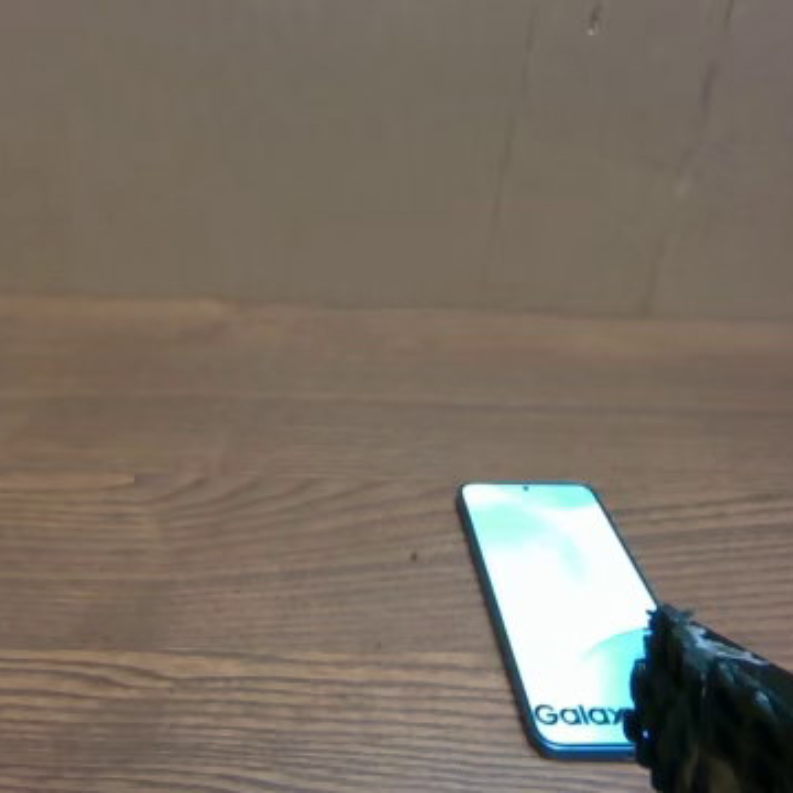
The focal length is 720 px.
Question: L/R offset to the phone from the tips in centimeters?
Answer: My estimate is 11.7 cm right.

Question: After a 30 cm push forward along its pointing axis, is the end effector still shy of the phone?
Answer: no

